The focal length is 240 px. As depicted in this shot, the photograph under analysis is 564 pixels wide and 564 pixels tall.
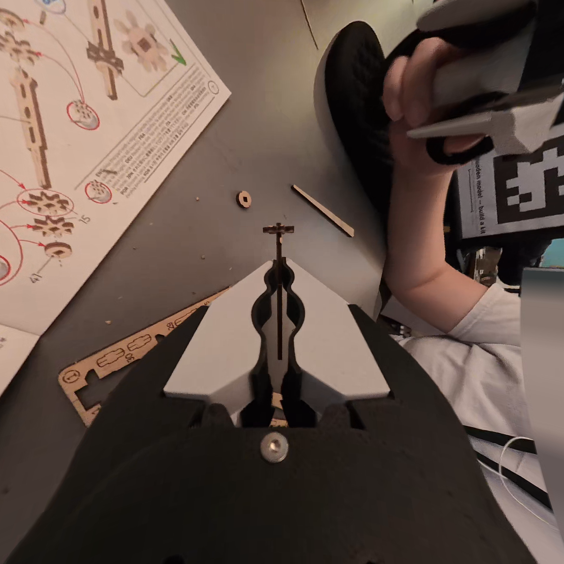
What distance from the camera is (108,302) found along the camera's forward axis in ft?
0.334

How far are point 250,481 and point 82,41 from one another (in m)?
0.157

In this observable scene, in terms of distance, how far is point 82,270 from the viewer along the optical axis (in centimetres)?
9.3

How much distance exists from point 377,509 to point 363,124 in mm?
277

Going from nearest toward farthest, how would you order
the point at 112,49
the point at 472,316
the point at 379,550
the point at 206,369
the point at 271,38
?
the point at 379,550, the point at 206,369, the point at 112,49, the point at 271,38, the point at 472,316

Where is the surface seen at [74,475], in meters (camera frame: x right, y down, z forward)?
(-0.044, 0.041, 0.050)

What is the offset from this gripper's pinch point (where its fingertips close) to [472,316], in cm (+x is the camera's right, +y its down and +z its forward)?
(27.9, 6.5, 19.4)

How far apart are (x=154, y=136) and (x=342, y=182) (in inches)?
7.10

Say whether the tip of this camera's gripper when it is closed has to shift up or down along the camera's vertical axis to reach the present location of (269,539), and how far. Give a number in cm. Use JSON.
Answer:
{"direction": "down", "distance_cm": 5.7}

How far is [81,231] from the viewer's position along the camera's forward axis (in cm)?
9.3

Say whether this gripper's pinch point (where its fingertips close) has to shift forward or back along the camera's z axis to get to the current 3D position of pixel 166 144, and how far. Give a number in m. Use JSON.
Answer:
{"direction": "back", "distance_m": 0.037}

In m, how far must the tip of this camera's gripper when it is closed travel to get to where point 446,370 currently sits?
0.348

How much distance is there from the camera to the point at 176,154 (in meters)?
0.119

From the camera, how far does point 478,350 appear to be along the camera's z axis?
0.353 meters

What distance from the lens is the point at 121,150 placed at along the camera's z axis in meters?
0.102

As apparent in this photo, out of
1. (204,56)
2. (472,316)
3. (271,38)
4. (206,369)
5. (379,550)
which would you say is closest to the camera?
(379,550)

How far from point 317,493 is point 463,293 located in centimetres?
40.7

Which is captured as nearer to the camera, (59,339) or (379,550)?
(379,550)

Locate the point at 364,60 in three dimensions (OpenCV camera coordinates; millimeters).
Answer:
(81, -215, 230)

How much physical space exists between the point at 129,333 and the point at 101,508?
7.7cm

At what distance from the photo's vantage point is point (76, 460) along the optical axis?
0.170 feet

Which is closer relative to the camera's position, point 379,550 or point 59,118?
point 379,550

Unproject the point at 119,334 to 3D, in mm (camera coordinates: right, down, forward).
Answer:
(-72, 23, 105)

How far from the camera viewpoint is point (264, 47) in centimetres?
16.0

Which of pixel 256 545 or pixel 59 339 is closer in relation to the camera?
pixel 256 545

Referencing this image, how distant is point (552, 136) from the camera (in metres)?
0.474

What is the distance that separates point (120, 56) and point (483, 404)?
46.8cm
